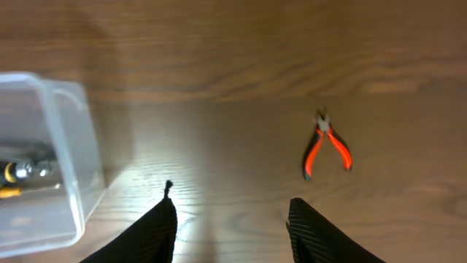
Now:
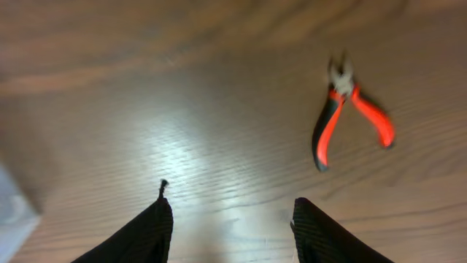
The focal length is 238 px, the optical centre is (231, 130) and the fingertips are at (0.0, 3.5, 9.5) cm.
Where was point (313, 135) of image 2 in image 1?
[303, 155]
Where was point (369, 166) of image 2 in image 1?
[337, 183]
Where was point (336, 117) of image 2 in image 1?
[319, 145]
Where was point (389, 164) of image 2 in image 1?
[349, 182]
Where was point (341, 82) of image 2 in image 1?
[322, 124]
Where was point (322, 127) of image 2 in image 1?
[310, 150]
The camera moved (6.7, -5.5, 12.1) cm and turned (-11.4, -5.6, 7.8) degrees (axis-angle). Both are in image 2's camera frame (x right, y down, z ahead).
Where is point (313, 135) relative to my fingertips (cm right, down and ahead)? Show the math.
In image 1: (303, 155)
Lens distortion: small
With the camera's turn undone = (303, 155) rotated by (11.4, 5.6, -7.8) degrees = (329, 96)
Shift in y = 96 − 135 = -39 px
Pixels from centre = 96 − 130 = -34 px
Depth = (focal length × move down − pixels from centre × move ahead) / shift = (238 × (-5.5) − (-34) × 12.1) / (-39) = (-1309 − (-411.4)) / (-39) = -897.6 / (-39) = 23.0 cm
Right of the camera = (x − centre x) × depth / focal length = (313 − 231) × 23.0 / 238 = 7.9 cm
Down from the camera = (y − centre y) × depth / focal length = (135 − 130) × 23.0 / 238 = 0.5 cm
Offset = (right, down, depth) − fingertips = (7.9, 0.5, 23.0) − (0.0, 3.5, 9.5) = (7.9, -3.0, 13.5) cm
Between the fingers? no
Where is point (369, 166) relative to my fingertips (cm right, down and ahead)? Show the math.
In image 1: (337, 183)
Lens distortion: small
With the camera's turn undone = (337, 183) rotated by (11.4, 5.6, -7.8) degrees = (367, 120)
Shift in y = 120 − 166 = -46 px
Pixels from centre = 120 − 130 = -10 px
Depth = (focal length × move down − pixels from centre × move ahead) / shift = (238 × (-5.5) − (-10) × 12.1) / (-46) = (-1309 − (-121)) / (-46) = -1188 / (-46) = 25.8 cm
Right of the camera ≈ 15.1 cm
Down from the camera ≈ 3.9 cm
Offset = (right, down, depth) − fingertips = (15.1, 3.9, 25.8) − (0.0, 3.5, 9.5) = (15.1, 0.4, 16.3) cm
Between the fingers? no
